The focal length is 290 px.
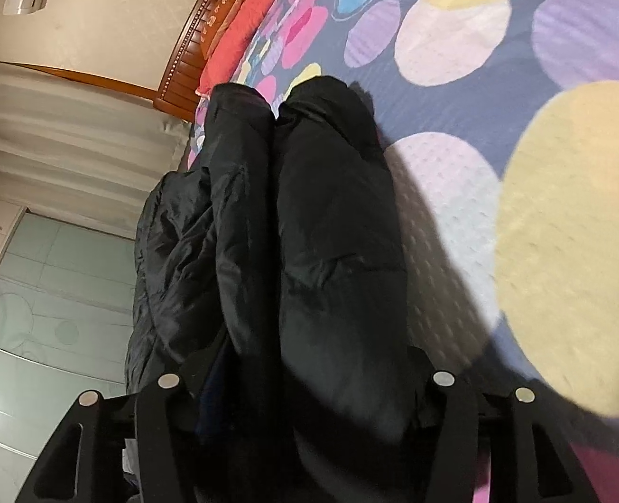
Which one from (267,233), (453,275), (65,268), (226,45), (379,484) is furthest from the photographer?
(65,268)

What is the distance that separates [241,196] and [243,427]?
9.6 centimetres

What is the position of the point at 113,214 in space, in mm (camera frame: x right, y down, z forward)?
(-1700, -325, 2112)

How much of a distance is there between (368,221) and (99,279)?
2.60 metres

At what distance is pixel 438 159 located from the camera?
0.341 feet

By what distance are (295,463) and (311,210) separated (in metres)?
0.09

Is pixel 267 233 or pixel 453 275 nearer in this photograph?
pixel 453 275

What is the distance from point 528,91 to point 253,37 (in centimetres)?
117.9

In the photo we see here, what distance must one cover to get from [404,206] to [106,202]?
2.58 metres

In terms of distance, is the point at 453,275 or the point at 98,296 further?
the point at 98,296

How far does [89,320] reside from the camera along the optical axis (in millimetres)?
1741

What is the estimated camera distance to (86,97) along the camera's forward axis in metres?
1.29

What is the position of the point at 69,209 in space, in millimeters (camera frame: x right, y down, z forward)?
(-2115, -370, 1921)

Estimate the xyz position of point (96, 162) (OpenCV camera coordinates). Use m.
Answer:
(-1.590, -0.666, 1.685)

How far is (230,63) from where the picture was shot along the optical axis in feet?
3.50

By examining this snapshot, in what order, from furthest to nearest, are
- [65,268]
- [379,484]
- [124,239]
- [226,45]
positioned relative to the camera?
[124,239], [65,268], [226,45], [379,484]

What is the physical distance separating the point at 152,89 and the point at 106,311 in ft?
5.54

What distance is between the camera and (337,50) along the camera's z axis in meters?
0.21

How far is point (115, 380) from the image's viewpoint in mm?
1629

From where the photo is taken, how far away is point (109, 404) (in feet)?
0.21

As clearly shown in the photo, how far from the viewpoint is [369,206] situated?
0.11 meters

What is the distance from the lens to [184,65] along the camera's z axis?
140.1cm
